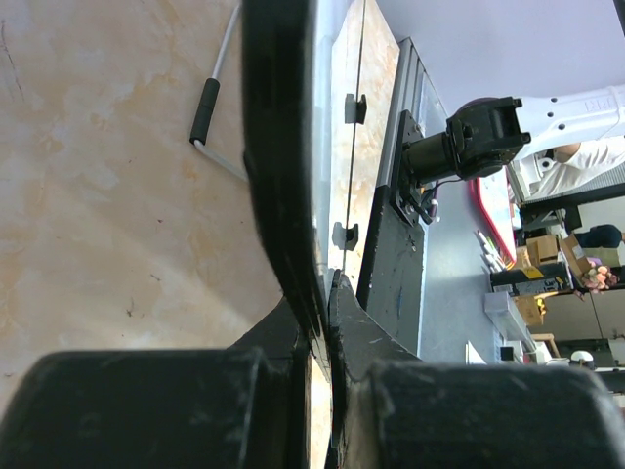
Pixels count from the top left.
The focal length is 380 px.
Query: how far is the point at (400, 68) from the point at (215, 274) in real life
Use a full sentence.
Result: The actual distance between the point at (215, 274) and the point at (400, 68) is close to 54 cm.
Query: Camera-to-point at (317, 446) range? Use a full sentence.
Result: Judging by eye, the point at (317, 446) is 29 cm from the camera.
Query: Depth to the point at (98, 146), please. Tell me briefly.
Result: The point at (98, 146) is at a depth of 20 cm.
